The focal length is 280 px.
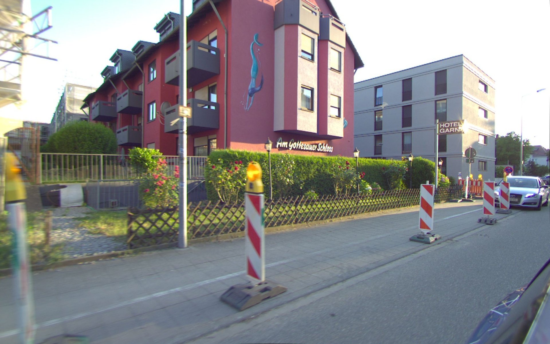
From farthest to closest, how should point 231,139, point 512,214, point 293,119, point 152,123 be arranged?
point 152,123 → point 293,119 → point 231,139 → point 512,214

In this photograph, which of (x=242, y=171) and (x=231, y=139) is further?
(x=231, y=139)

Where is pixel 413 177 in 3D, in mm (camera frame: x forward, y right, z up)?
(16568, 8295, -497)

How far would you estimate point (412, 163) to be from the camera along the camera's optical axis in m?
16.6

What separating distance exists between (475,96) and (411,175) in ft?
65.7

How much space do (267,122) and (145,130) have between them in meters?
10.2

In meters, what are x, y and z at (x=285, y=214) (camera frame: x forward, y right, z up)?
(8.45, 0.42, -1.31)

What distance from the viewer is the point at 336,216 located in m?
8.88

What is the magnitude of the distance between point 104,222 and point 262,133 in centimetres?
986

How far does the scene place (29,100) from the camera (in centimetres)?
695

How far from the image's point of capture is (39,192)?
9.27 meters

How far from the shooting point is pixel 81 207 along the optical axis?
9.06m

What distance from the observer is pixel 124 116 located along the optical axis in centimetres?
2615

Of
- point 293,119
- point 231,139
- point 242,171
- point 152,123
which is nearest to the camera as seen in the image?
point 242,171

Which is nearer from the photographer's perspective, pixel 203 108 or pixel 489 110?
pixel 203 108

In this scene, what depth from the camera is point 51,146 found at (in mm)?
13168

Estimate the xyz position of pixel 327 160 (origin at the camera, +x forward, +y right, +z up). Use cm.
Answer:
(1328, 261, 36)

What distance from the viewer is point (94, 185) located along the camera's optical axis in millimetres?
10303

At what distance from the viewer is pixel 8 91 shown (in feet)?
20.4

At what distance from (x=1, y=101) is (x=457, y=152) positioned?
107 feet

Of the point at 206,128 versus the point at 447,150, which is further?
the point at 447,150

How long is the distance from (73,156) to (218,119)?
6.55 meters

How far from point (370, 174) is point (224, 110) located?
849 cm
